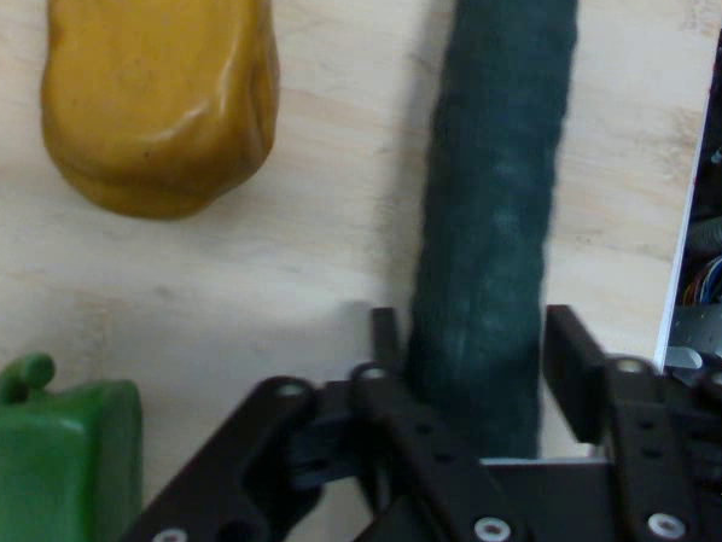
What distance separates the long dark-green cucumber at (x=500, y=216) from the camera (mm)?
171 millimetres, roughly.
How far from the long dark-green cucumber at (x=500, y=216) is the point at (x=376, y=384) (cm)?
5.3 centimetres
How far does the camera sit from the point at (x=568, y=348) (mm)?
It's about 167 millimetres away.
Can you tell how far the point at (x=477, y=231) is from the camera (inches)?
6.7 inches.
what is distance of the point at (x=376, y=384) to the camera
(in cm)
It's roughly 14.4 centimetres from the lens.
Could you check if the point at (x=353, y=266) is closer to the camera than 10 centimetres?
No
